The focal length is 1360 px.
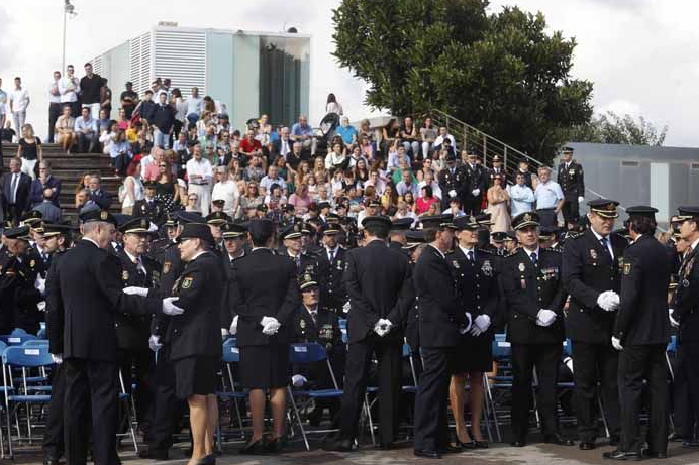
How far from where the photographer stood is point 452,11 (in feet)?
127

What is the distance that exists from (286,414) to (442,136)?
17.1 m

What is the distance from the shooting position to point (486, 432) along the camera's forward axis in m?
13.0

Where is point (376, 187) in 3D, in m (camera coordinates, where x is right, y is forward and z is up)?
(0.51, 25.57, 0.86)

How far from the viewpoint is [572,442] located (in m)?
12.1

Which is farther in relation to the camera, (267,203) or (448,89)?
(448,89)

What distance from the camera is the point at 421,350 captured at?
1150cm

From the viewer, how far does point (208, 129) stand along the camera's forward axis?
25612 mm

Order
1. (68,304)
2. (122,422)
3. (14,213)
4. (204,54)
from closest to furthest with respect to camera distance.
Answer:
(68,304), (122,422), (14,213), (204,54)

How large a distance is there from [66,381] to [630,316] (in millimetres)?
4537

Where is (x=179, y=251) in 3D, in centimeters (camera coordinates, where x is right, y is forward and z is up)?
(-145, 1159, -16)

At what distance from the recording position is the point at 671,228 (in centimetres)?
1573

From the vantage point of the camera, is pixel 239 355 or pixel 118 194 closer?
pixel 239 355

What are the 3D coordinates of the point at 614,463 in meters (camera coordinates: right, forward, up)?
(2.14, 10.92, -1.87)

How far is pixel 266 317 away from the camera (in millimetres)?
11437

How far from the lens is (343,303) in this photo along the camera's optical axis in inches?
619

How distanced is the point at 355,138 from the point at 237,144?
10.7 ft

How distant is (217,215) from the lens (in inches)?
590

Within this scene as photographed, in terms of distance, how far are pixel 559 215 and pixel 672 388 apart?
13.5m

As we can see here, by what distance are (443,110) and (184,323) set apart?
2797 cm

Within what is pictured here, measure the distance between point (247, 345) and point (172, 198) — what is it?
37.7 ft

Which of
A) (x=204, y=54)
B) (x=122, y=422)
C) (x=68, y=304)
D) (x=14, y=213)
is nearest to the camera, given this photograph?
(x=68, y=304)

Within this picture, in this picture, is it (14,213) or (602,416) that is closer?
(602,416)
